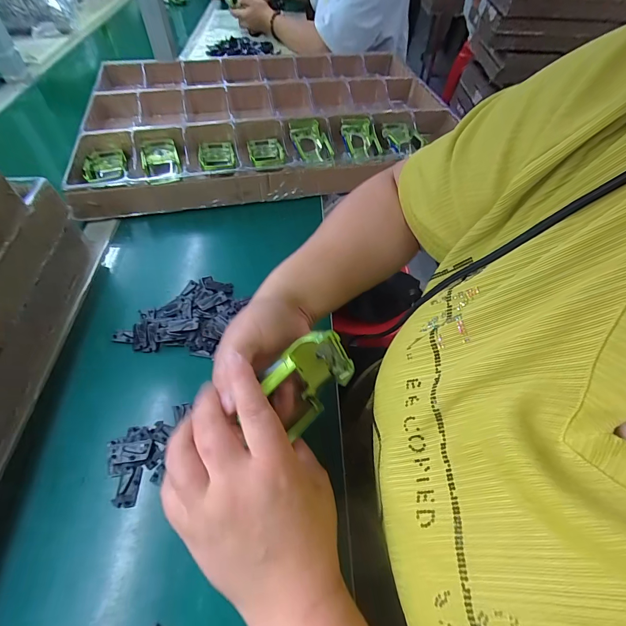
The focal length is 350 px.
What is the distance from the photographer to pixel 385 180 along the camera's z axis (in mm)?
377

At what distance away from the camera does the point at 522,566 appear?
0.157 metres

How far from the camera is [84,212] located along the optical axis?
1.598 ft

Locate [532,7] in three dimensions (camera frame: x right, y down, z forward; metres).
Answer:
(0.720, -1.002, 1.145)

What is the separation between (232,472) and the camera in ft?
0.656

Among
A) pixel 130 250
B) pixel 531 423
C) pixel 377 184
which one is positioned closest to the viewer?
pixel 531 423

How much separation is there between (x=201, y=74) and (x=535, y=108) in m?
0.791

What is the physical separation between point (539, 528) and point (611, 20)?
1.744 meters

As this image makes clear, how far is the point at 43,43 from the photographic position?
93.3cm

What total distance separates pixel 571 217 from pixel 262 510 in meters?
0.234

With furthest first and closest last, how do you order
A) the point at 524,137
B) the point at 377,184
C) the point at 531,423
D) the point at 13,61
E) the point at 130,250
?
the point at 13,61, the point at 130,250, the point at 377,184, the point at 524,137, the point at 531,423

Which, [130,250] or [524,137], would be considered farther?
[130,250]

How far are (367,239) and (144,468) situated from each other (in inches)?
11.93

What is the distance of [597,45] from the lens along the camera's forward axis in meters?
0.199

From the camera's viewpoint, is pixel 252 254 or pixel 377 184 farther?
pixel 252 254

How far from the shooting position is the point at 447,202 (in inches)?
11.04

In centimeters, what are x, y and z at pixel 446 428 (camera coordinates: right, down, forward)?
(8.1, 7.0, 21.3)

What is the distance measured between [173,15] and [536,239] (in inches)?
63.82

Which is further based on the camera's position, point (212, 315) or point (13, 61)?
point (13, 61)

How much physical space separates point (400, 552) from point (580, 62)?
0.302 meters

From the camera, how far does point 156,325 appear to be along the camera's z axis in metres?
0.396

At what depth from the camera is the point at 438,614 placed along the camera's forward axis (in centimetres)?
17.5

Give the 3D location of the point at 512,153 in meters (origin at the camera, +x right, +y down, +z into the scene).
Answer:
(0.128, -0.102, 0.224)
